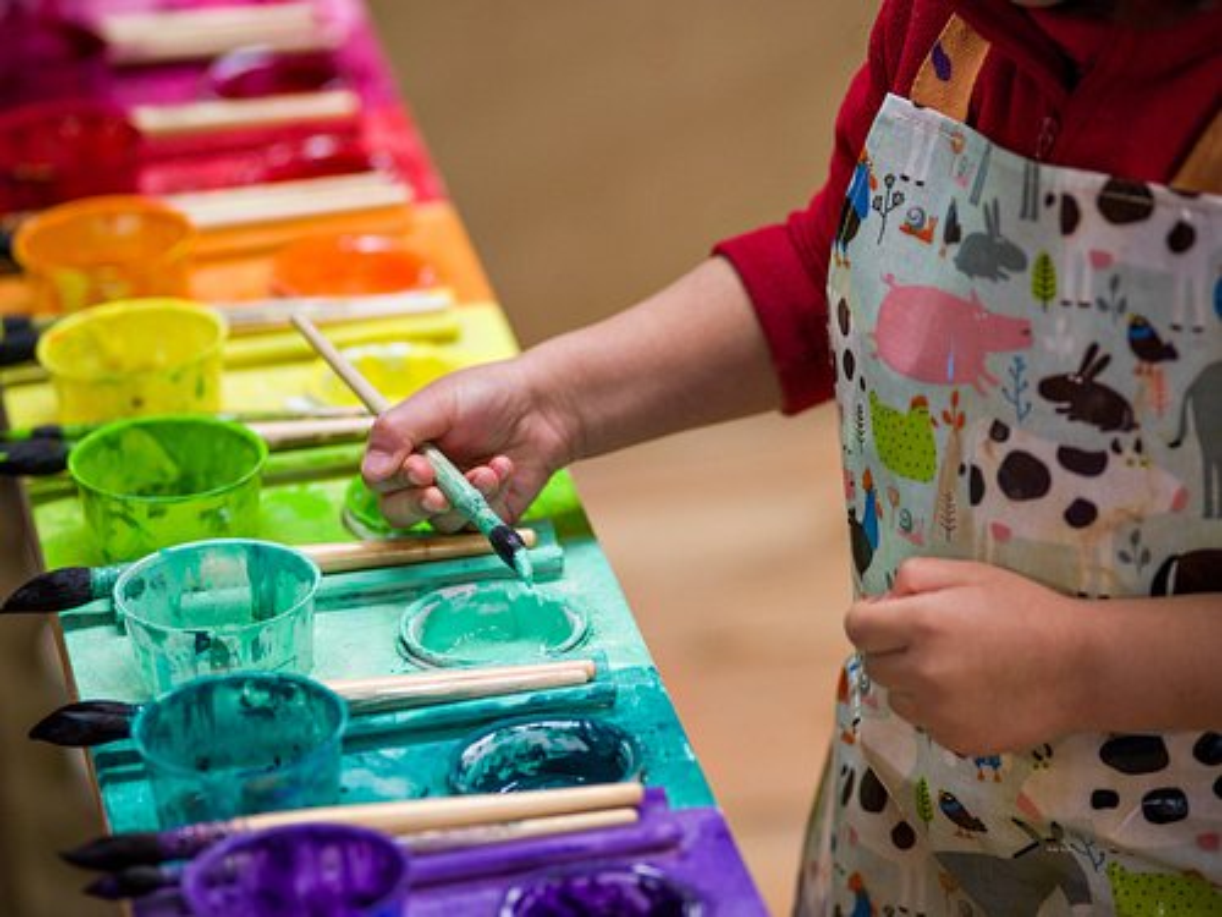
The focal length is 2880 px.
Question: Camera distance of the cup of teal paint @ (240, 747)? Measure in mm. Digits only.
Answer: 980

Question: From the black paintbrush @ (353, 690), how far is the cup of teal paint @ (240, 747)? Measure in mm. Digits only.
Answer: 52

Question: How far does the camera sit from the black paintbrush @ (353, 690)? Measure in mm. Digits only.
Answer: 1015

Question: what is distance of the surface at (851, 385) to the camera
Measure in mm. Digits only.
Answer: 1072

Question: So how far away from us is the surface at (45, 592) in this picture? Measure in mm. Digits only.
Answer: 1057

Question: distance from camera to the surface at (1162, 267)? Measure in mm. Digits only.
Answer: 945

Question: Where along the depth axis is the surface at (910, 311), counting from the camera? Measure in mm. Digits only.
Answer: 1024

Question: Based on this photo, what's the distance between the surface at (851, 385) and the surface at (910, 311)? Measure in mm. Digits only.
Answer: 56

